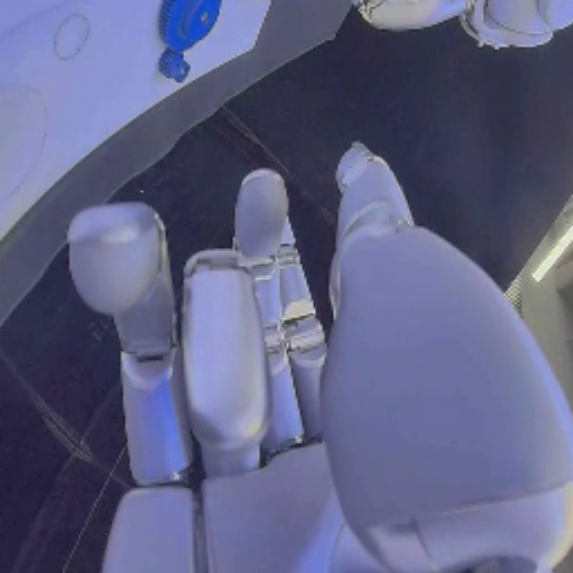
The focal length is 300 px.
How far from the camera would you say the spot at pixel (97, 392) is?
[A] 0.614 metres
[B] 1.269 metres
[A]
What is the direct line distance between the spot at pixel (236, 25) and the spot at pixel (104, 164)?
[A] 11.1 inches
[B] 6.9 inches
[B]
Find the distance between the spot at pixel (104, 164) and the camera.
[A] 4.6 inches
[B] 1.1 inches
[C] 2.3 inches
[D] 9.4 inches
[D]
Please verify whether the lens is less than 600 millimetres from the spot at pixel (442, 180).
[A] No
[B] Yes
[A]
